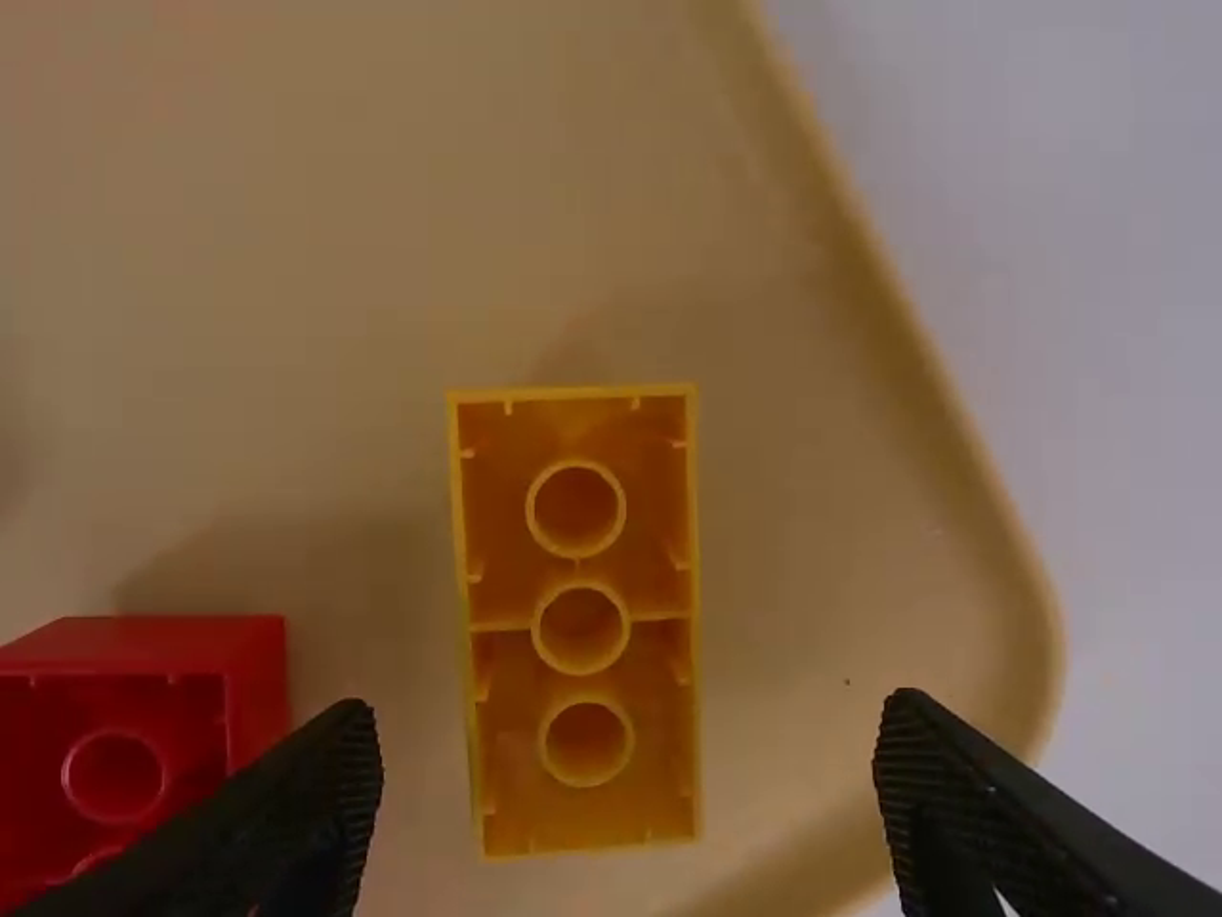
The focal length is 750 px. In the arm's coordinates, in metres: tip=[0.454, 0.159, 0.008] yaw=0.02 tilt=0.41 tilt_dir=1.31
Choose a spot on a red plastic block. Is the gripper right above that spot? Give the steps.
Red plastic block: pixel (128, 715)
Spot straight below the gripper: (623, 710)
Offset right in the image ~ -0.065 m
Offset up in the image ~ 0.001 m
Image right, in the arm's axes = (cos(yaw), sin(yaw)) = (cos(0.02), sin(0.02)) = (1.000, 0.020)
Image up, in the arm's axes = (-sin(yaw), cos(yaw)) = (-0.020, 1.000)
Move = offset right * image right + offset up * image up = -0.065 * (1.000, 0.020) + 0.001 * (-0.020, 1.000) = (-0.065, 0.000) m
New position = tip + move = (0.454, 0.159) + (-0.065, 0.000) = (0.389, 0.159) m
Distance to move = sqrt((-0.065)**2 + 0.000**2) = 0.065 m
Lined up (within 0.02 m)? 0.065 >= 0.02, so no
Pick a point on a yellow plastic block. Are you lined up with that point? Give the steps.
Yellow plastic block: pixel (569, 478)
Spot straight below the gripper: (623, 710)
Offset right in the image ~ -0.007 m
Offset up in the image ~ 0.032 m
Image right, in the arm's axes = (cos(yaw), sin(yaw)) = (cos(0.02), sin(0.02)) = (1.000, 0.020)
Image up, in the arm's axes = (-sin(yaw), cos(yaw)) = (-0.020, 1.000)
Move = offset right * image right + offset up * image up = -0.007 * (1.000, 0.020) + 0.032 * (-0.020, 1.000) = (-0.008, 0.032) m
New position = tip + move = (0.454, 0.159) + (-0.008, 0.032) = (0.446, 0.191) m
Distance to move = sqrt((-0.008)**2 + 0.032**2) = 0.033 m
Lined up (within 0.02 m)? 0.033 >= 0.02, so no
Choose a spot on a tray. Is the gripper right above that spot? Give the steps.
Tray: pixel (291, 220)
Spot straight below the gripper: (623, 710)
Offset right in the image ~ -0.048 m
Offset up in the image ~ 0.070 m
Image right, in the arm's axes = (cos(yaw), sin(yaw)) = (cos(0.02), sin(0.02)) = (1.000, 0.020)
Image up, in the arm's axes = (-sin(yaw), cos(yaw)) = (-0.020, 1.000)
Move = offset right * image right + offset up * image up = -0.048 * (1.000, 0.020) + 0.070 * (-0.020, 1.000) = (-0.049, 0.069) m
New position = tip + move = (0.454, 0.159) + (-0.049, 0.069) = (0.405, 0.228) m
Distance to move = sqrt((-0.049)**2 + 0.069**2) = 0.085 m
Lined up (within 0.02 m)? 0.085 >= 0.02, so no
